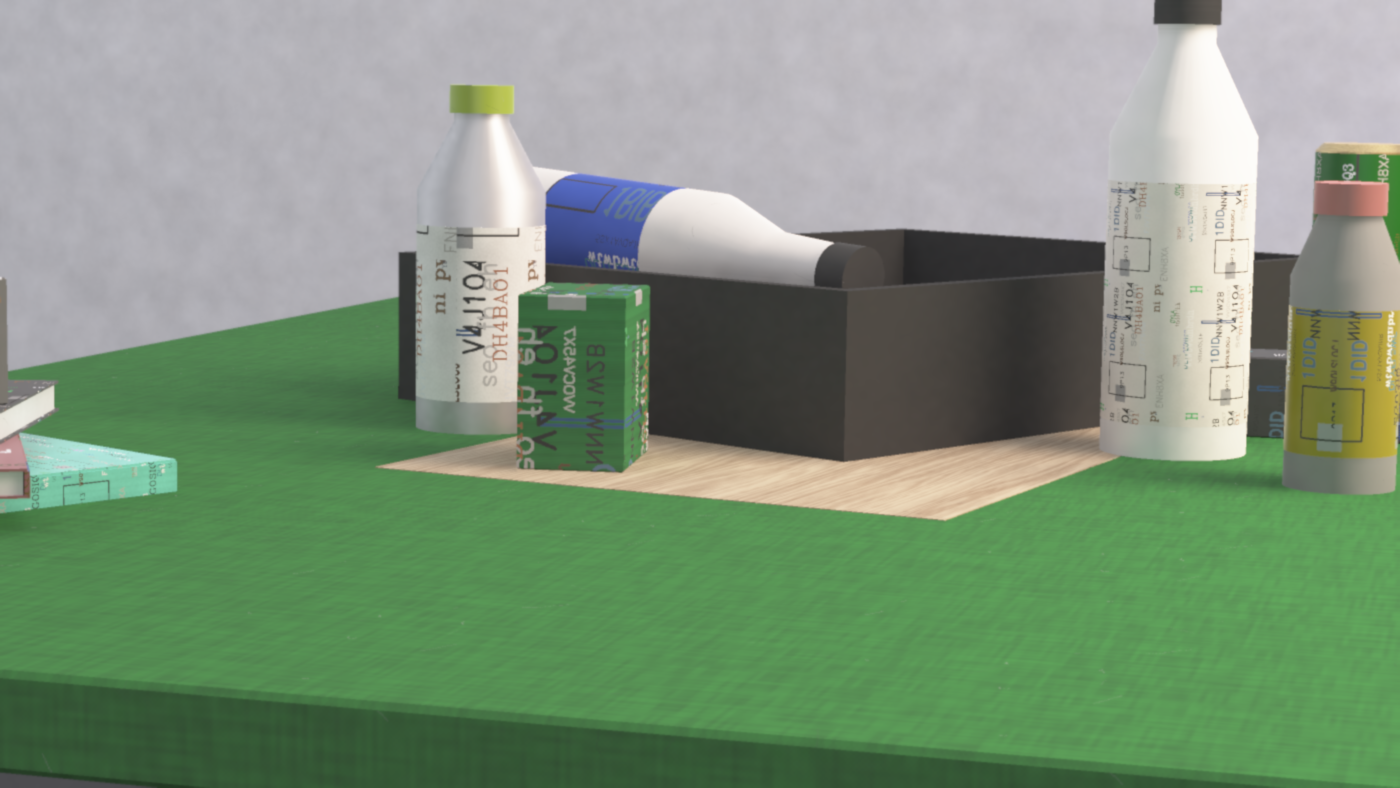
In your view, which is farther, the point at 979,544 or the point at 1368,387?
the point at 1368,387

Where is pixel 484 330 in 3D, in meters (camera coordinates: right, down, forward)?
(-0.099, -0.029, 1.289)

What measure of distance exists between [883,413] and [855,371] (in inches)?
1.11

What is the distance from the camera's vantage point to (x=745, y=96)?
3.871 meters

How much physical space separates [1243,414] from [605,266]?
315 millimetres

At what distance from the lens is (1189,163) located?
4.028 ft

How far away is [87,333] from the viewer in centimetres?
431.2

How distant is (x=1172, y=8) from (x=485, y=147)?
0.318 metres

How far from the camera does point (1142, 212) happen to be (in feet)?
4.061

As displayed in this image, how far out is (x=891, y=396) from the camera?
4.068 ft

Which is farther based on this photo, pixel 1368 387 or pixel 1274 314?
pixel 1274 314

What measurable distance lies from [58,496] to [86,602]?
19.7 cm

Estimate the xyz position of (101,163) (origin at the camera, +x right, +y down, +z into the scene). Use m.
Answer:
(-0.915, -0.352, 4.271)

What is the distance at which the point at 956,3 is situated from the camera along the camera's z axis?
12.291 feet

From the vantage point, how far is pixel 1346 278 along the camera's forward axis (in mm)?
1142

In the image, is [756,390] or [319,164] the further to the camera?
[319,164]

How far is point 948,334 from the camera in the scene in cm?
126.5
